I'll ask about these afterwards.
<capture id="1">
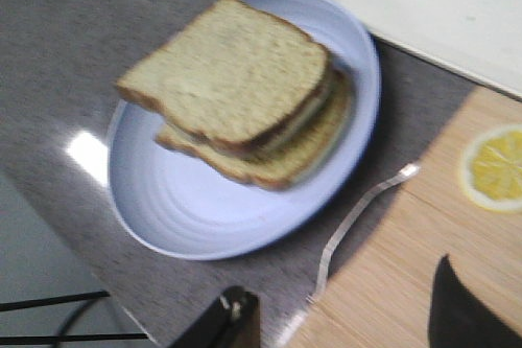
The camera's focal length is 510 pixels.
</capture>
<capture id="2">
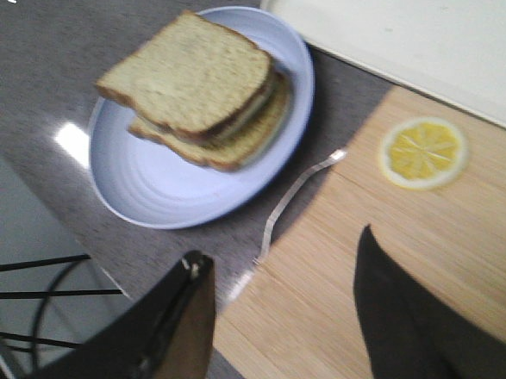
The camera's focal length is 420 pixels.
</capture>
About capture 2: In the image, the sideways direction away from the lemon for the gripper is left.
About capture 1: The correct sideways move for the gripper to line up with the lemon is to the right.
